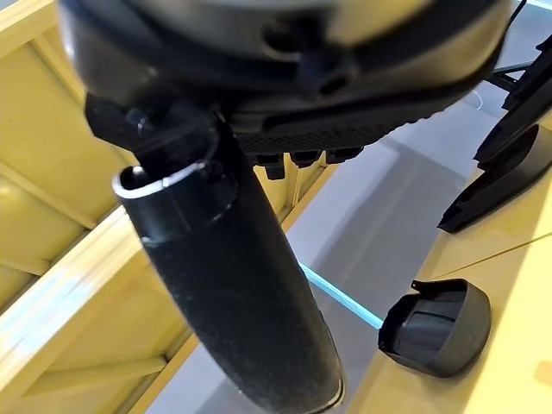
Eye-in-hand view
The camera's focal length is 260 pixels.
How far is the spot at pixel (245, 315) from me, looking through this camera?
Answer: 0.067 m
The spot at pixel (143, 232) is how far from the spot at pixel (270, 115)?
Answer: 0.039 m
ok so the spot at pixel (441, 325) and the spot at pixel (270, 115), which one is further away from the camera in this shot
Answer: the spot at pixel (441, 325)
